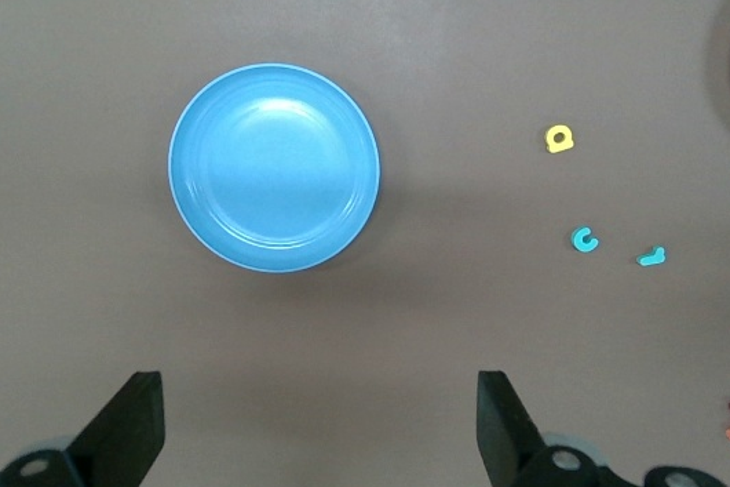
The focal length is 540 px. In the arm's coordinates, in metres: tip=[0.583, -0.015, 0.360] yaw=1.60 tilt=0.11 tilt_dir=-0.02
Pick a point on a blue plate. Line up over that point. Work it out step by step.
Blue plate: at (276, 169)
Going straight down, the gripper lands at: (346, 173)
Error right in the picture ≈ -0.069 m
Error up in the picture ≈ 0.006 m
Picture right, in the arm's axes = (cos(yaw), sin(yaw)) = (cos(1.60), sin(1.60)) = (-0.029, 1.000)
Picture up, in the arm's axes = (-sin(yaw), cos(yaw)) = (-1.000, -0.029)
Move = error right · picture right + error up · picture up = -0.069 · (-0.029, 1.000) + 0.006 · (-1.000, -0.029) = (-0.004, -0.069) m
New position = tip + move = (0.583, -0.015) + (-0.004, -0.069) = (0.579, -0.084) m
Length of the move = √((-0.004)² + (-0.069)²) = 0.069 m
Lined up to begin with (within 0.02 m)? 0.069 ≥ 0.02, so no
